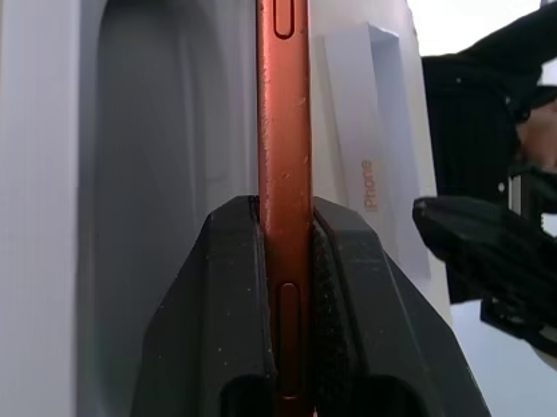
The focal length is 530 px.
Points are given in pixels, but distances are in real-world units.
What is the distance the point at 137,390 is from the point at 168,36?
12.0 centimetres

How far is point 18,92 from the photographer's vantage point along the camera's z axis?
0.101 m

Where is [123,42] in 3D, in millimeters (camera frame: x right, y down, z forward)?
(-41, -44, 134)

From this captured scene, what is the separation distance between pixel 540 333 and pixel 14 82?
21.8 cm

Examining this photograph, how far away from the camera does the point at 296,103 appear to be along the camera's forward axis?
0.082 metres

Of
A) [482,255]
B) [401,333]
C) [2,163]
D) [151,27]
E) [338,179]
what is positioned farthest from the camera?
[338,179]

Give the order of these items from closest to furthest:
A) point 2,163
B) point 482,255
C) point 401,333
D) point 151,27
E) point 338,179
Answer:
point 401,333 → point 2,163 → point 151,27 → point 482,255 → point 338,179

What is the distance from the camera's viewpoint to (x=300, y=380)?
8.1 cm

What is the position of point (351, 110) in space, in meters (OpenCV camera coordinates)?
(0.045, -0.062, 0.333)

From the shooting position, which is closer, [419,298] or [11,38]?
[419,298]

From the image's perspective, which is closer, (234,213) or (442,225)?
(234,213)

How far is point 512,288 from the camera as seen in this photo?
8.27 inches

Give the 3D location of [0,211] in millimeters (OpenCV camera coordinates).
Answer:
(-55, 1, 100)

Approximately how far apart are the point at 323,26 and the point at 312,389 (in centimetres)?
26.7

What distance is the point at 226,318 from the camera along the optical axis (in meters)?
0.063

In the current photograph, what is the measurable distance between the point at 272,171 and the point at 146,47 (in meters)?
0.083

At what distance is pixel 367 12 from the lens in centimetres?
39.8

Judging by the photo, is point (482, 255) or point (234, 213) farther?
point (482, 255)

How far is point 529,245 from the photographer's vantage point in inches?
8.34

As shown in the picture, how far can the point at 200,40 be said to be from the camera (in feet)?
0.558

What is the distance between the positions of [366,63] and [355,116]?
49 millimetres

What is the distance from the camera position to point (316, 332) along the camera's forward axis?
0.078 meters

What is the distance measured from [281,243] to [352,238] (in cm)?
1.1
